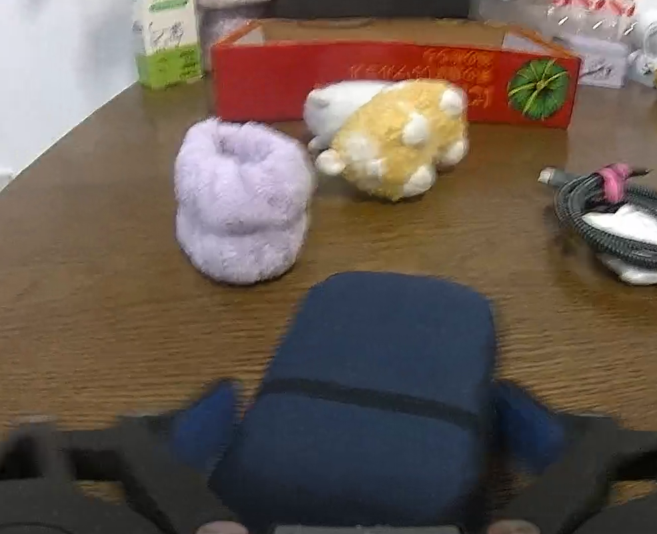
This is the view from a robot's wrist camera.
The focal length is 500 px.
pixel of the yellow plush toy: (402, 140)
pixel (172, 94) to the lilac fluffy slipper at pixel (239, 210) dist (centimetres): 42.4
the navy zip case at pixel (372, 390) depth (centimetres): 13.1
